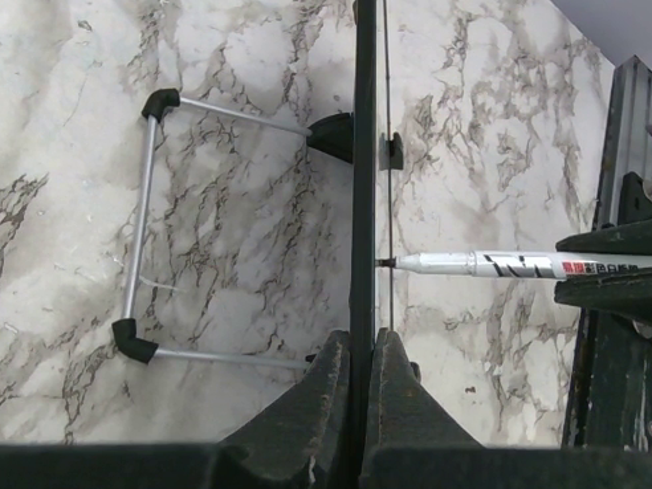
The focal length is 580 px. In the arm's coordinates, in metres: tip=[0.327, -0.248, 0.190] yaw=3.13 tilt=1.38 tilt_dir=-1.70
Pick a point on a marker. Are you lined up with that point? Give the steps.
Marker: at (484, 264)
Spot straight below the gripper: (188, 449)
Error right in the image ≈ 0.057 m
Error up in the image ≈ 0.047 m
Image right, in the arm's axes = (cos(yaw), sin(yaw)) = (cos(3.13), sin(3.13)) = (-1.000, 0.012)
Image up, in the arm's axes = (-sin(yaw), cos(yaw)) = (-0.012, -1.000)
Move = error right × image right + error up × image up = 0.057 × (-1.000, 0.012) + 0.047 × (-0.012, -1.000) = (-0.058, -0.046) m
Target = tip + move = (0.327, -0.248) + (-0.058, -0.046) = (0.269, -0.294) m
Distance to move = √((-0.058)² + (-0.046)²) = 0.074 m
Lined up (within 0.02 m)? 0.074 ≥ 0.02, so no
